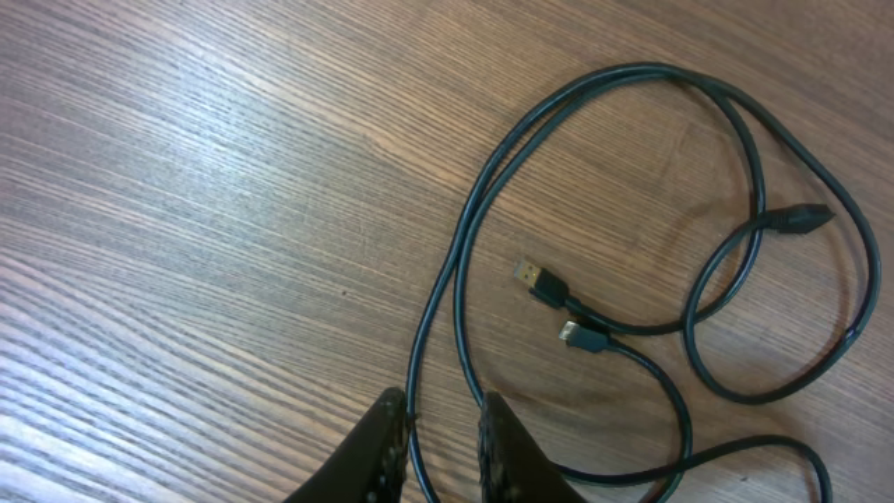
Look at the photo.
find the forward offset of the small plug seen at (799,218) from the fingertips along the approach axis
A: 0.115 metres
B: 0.173 metres
B
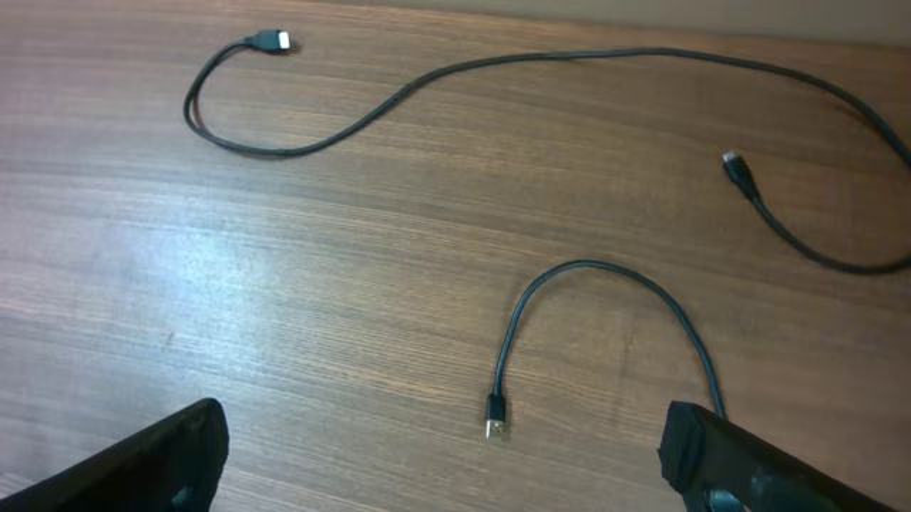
find the forward offset of the small plug seen at (494,398) from the fingertips along the approach axis
A: 0.203 metres
B: 0.404 metres
A
